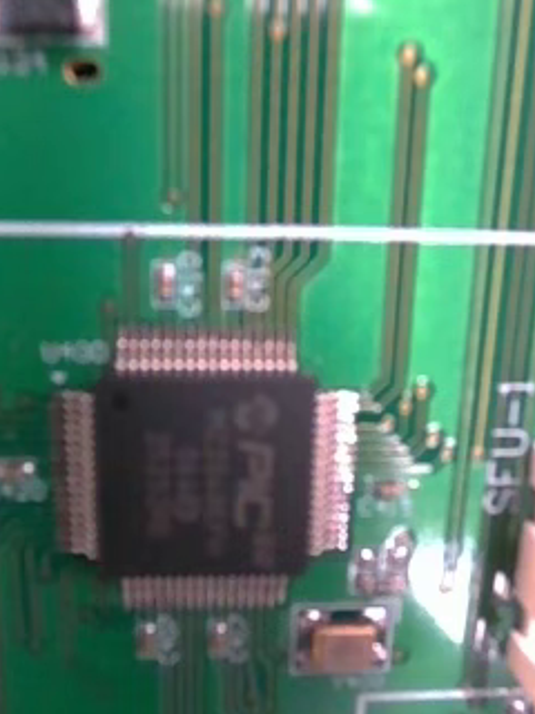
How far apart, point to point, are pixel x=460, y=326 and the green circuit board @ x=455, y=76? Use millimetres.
Looks like 11 mm.
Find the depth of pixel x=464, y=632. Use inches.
Around 2 in.
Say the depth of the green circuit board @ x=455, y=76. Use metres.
0.04 m.
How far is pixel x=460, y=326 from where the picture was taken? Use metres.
It's about 0.04 m away.
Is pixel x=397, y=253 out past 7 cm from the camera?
No.
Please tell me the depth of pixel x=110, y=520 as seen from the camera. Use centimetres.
About 4 cm.
